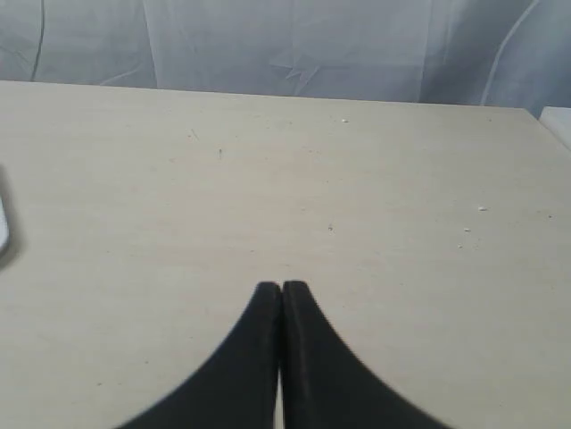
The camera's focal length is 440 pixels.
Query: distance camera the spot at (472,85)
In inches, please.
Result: 30.8
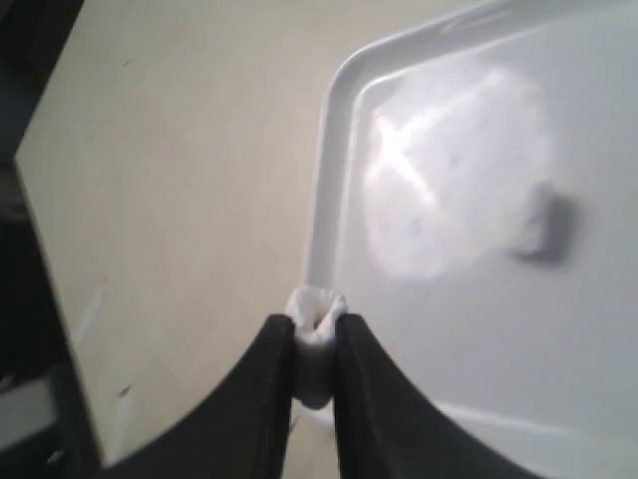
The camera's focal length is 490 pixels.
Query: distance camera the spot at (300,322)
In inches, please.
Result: 4.5
